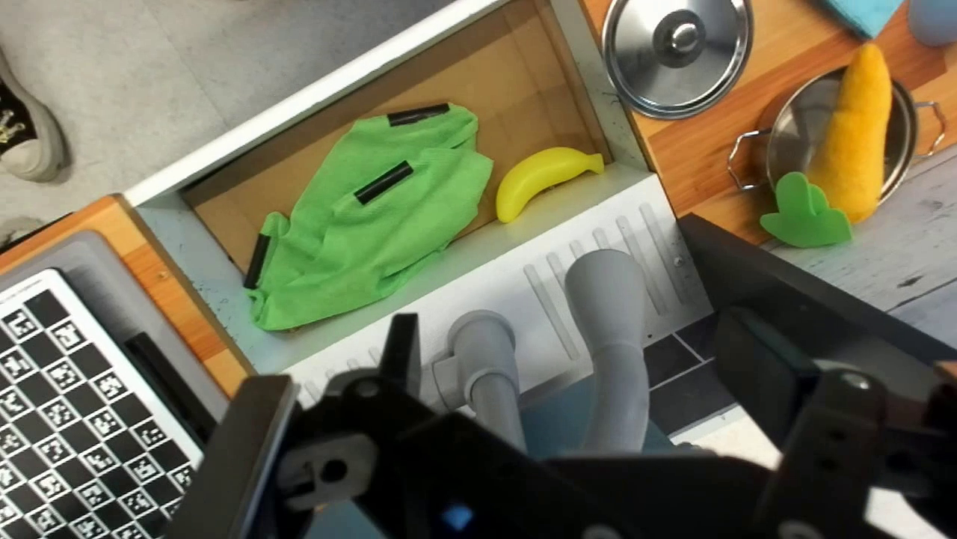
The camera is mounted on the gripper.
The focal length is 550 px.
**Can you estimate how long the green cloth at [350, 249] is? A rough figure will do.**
About 25 centimeters.

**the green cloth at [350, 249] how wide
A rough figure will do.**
About 12 centimeters.

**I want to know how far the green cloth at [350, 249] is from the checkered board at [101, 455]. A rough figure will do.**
About 23 centimeters.

